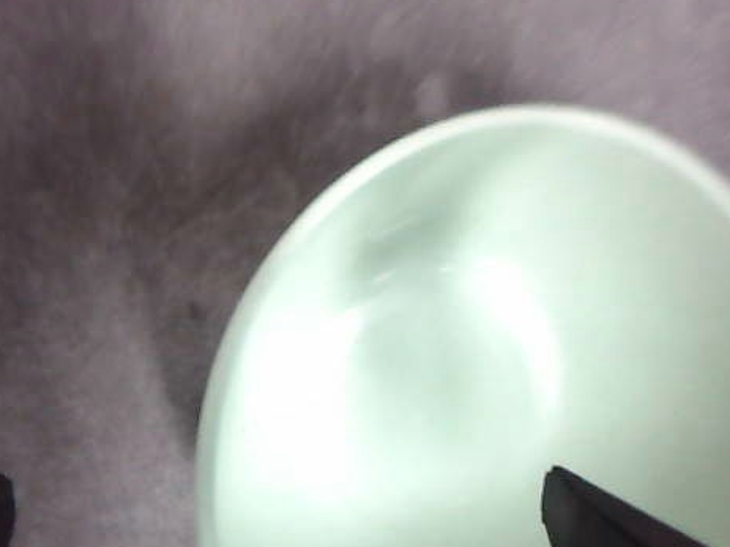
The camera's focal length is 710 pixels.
Q1. what sideways move puts the gripper in line with the bowl at [508, 415]?
A1. 58 millimetres right.

Q2. Please estimate how far the bowl at [508, 415] lies ahead of the gripper tips along its pointing axis.
A2. About 62 millimetres.

